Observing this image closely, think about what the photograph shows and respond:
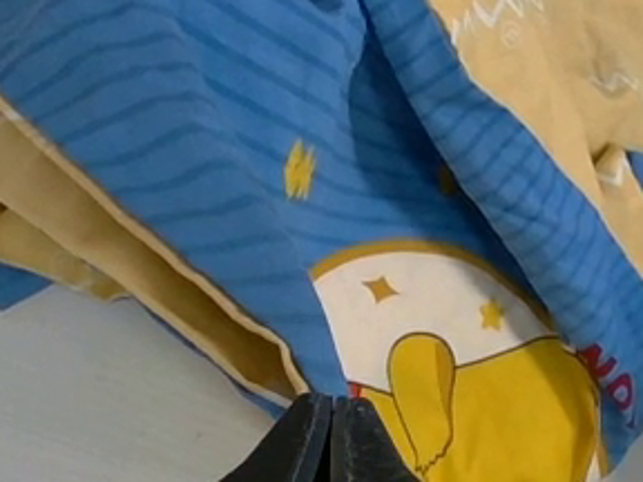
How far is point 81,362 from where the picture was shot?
0.34 m

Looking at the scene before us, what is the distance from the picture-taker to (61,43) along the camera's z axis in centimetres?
25.1

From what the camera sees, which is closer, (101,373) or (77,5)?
(77,5)

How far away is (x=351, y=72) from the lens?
0.34m

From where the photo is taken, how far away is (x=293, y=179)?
332 mm

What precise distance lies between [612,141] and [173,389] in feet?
0.92

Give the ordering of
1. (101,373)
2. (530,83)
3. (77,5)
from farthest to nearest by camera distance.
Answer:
(530,83) > (101,373) > (77,5)

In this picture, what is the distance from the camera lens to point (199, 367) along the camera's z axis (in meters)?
0.36

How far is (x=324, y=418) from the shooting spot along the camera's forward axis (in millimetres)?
126

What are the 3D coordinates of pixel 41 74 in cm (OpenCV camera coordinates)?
(-7.8, -4.6, 25.1)

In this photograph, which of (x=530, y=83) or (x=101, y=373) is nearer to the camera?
(x=101, y=373)

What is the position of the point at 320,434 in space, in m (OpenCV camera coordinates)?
(0.000, 0.027, 0.118)

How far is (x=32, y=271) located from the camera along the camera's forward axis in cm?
31.0

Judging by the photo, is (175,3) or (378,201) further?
(378,201)

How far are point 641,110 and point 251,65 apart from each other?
0.961ft

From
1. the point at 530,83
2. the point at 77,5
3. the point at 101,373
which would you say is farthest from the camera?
the point at 530,83

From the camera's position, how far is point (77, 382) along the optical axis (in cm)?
33.3

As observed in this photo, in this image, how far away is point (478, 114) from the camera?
36.5cm

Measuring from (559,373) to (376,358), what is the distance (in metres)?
0.11

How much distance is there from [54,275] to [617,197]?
29.6 centimetres

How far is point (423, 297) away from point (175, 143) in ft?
0.61

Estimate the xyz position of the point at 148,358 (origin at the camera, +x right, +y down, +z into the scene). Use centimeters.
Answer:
(-6.9, 4.7, 34.8)

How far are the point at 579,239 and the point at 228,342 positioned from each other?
0.641 feet
